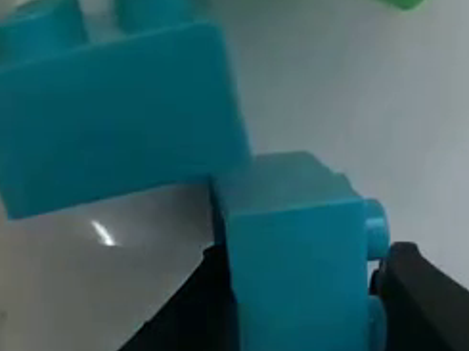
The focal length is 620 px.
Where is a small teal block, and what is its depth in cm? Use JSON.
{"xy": [293, 282], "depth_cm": 8.4}
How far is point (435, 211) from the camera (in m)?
0.12
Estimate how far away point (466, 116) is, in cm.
11.6
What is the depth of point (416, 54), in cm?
11.2
